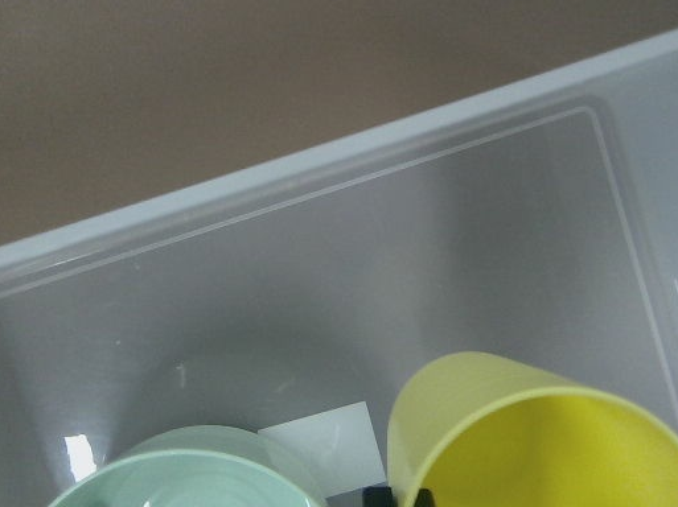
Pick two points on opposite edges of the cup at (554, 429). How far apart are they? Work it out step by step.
True size ≈ 9.0 cm
Opposite edges: (389, 429), (670, 429)
Size in the image = 670 - 389 = 281 px
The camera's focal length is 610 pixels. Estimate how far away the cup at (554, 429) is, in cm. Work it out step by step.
Distance = focal length * true size / size in the image = 610 * 9.0 / 281 = 19.5 cm
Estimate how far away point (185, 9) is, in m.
0.23
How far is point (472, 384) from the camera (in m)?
0.20
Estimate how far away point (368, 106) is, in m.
0.24
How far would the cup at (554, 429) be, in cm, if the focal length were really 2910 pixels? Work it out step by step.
Distance = focal length * true size / size in the image = 2910 * 9.0 / 281 = 93.2 cm
